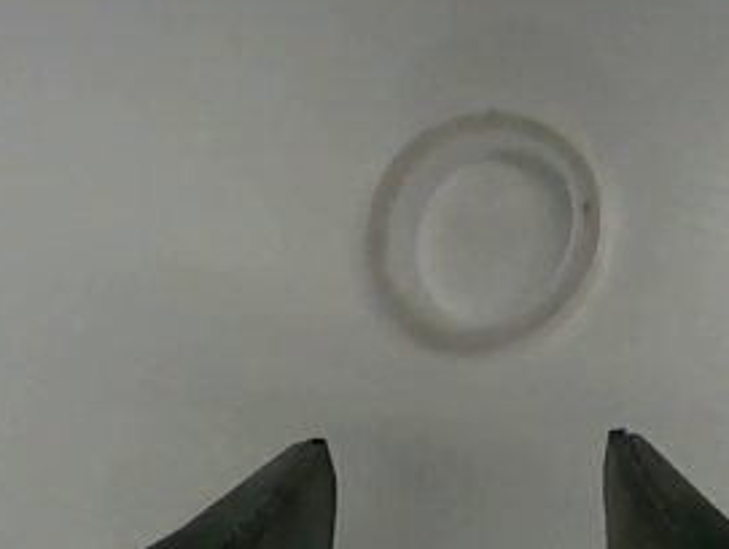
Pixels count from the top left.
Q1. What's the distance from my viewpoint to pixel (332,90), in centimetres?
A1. about 25.4 centimetres

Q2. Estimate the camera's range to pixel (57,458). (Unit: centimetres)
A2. about 26.8 centimetres

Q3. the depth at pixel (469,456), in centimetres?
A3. about 23.8 centimetres

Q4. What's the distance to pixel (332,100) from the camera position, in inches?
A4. about 10.0 inches

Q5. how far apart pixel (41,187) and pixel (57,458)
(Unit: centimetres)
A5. about 6.7 centimetres

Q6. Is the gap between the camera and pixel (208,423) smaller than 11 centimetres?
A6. no

